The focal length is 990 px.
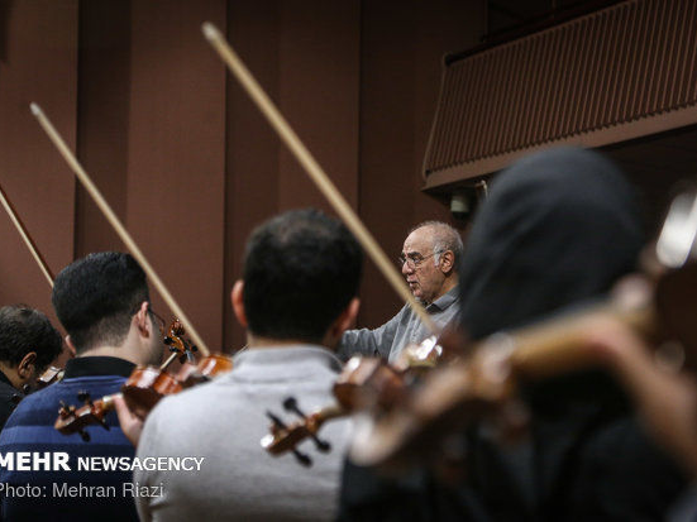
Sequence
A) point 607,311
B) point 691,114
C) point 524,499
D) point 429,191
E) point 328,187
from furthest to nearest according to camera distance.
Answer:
point 429,191 → point 691,114 → point 328,187 → point 524,499 → point 607,311

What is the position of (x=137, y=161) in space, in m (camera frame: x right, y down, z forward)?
(-1.38, -0.65, 6.45)

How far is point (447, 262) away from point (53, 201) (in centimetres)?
275

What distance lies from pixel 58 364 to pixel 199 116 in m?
1.82

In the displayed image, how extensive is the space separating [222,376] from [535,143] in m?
5.34

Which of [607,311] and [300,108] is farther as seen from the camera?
[300,108]

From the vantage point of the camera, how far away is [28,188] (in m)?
6.17

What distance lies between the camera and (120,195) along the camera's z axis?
253 inches

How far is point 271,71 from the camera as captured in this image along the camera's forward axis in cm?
672

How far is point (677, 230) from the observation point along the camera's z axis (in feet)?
2.23

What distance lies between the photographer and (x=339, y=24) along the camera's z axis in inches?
271

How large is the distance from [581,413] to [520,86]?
20.3 ft

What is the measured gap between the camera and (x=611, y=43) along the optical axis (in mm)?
6376

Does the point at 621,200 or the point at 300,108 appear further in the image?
the point at 300,108

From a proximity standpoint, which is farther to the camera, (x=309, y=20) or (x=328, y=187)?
(x=309, y=20)

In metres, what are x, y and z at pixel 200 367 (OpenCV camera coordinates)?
(-0.32, 0.23, 2.13)

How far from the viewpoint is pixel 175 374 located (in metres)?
2.13

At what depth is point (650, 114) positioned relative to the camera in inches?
238

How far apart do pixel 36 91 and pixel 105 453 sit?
441 cm

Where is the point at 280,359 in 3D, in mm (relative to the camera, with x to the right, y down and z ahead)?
(-111, 161, 1610)

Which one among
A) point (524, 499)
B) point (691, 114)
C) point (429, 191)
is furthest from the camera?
point (429, 191)

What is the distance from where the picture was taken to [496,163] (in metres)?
6.88

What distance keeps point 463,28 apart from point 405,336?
3.48 metres
